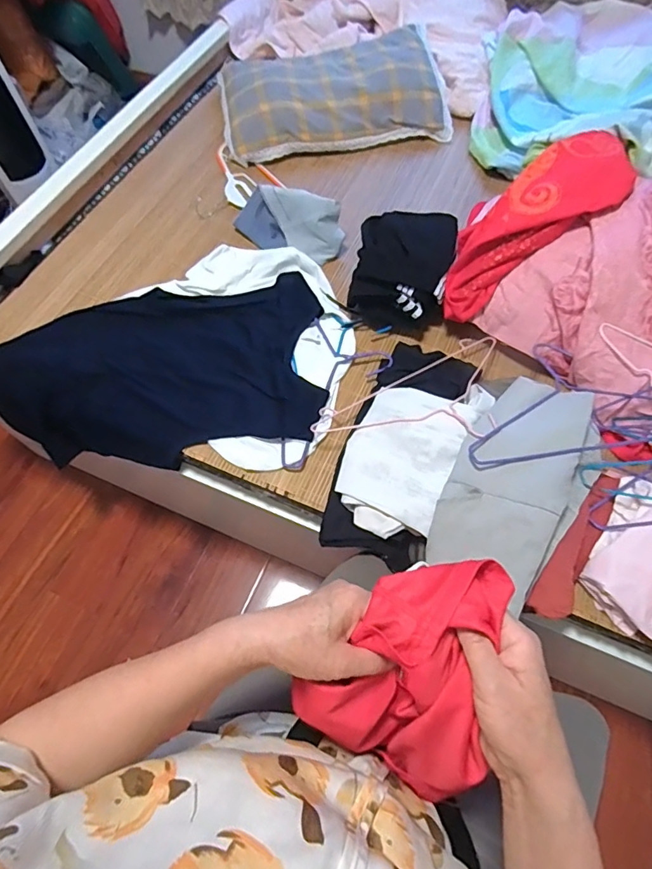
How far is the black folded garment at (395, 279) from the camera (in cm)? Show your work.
Endpoints: (402, 211), (402, 332)
Actual span ≈ 22.4 cm
Span in pixels = 332 − 211 = 121 px
Focal length ≈ 480 px
Depth = focal length × actual span / span in pixels = 480 × 22.4 / 121 = 88.9 cm
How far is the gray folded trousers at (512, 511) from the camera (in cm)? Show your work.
Endpoints: (539, 382), (433, 565)
Actual span ≈ 29.0 cm
Span in pixels = √((539 − 433)² + (565 − 382)²) = 211 px
Depth = focal length × actual span / span in pixels = 480 × 29.0 / 211 = 66.0 cm
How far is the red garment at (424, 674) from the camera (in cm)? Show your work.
Endpoints: (430, 565), (432, 803)
Actual span ≈ 20.0 cm
Span in pixels = √((432 − 430)² + (803 − 565)²) = 238 px
Depth = focal length × actual span / span in pixels = 480 × 20.0 / 238 = 40.3 cm
